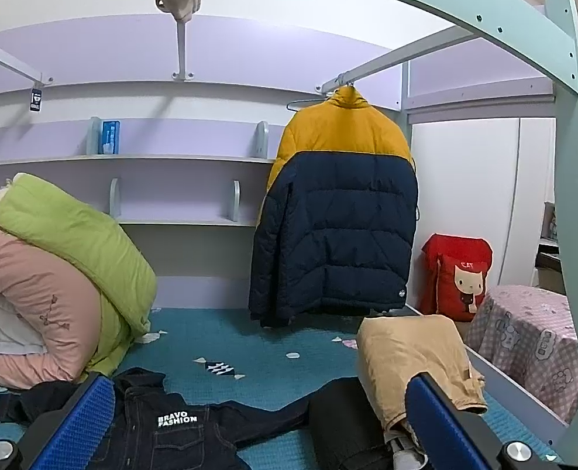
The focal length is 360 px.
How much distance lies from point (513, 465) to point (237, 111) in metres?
1.423

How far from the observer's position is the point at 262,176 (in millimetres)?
1368

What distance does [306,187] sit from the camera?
43.99 inches

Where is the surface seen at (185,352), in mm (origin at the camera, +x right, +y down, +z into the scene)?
(-331, 374, 1091)

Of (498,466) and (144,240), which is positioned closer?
(498,466)

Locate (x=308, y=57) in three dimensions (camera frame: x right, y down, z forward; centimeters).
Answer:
(8.9, -72.3, 135.2)

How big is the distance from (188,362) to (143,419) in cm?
33.1

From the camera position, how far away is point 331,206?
1181 millimetres

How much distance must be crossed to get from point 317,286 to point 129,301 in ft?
2.019

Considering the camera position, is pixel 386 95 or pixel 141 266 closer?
pixel 141 266

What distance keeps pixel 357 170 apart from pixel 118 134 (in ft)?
2.806

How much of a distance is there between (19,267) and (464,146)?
1.947m

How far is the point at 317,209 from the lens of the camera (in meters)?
1.160

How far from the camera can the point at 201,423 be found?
2.346ft

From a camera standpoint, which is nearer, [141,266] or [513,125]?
[141,266]

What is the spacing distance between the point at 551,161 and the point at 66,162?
234.8 cm

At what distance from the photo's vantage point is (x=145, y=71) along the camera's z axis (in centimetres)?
118.3

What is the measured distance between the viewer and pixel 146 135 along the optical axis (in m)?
1.253

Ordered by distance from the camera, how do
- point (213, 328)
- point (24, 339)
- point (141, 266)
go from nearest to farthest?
point (24, 339)
point (141, 266)
point (213, 328)

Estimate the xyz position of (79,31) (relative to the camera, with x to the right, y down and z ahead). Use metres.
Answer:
(-0.767, -0.814, 1.060)

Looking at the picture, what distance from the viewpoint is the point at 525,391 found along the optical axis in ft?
2.726

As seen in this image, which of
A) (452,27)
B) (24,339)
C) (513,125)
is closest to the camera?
(452,27)

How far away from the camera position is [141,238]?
1.344 metres
